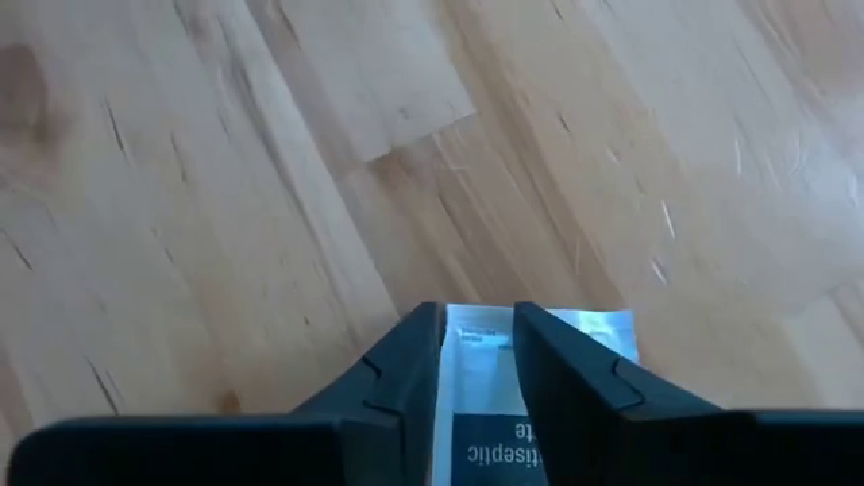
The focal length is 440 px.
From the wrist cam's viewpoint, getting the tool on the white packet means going down.
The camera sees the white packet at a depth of 10.0 cm.
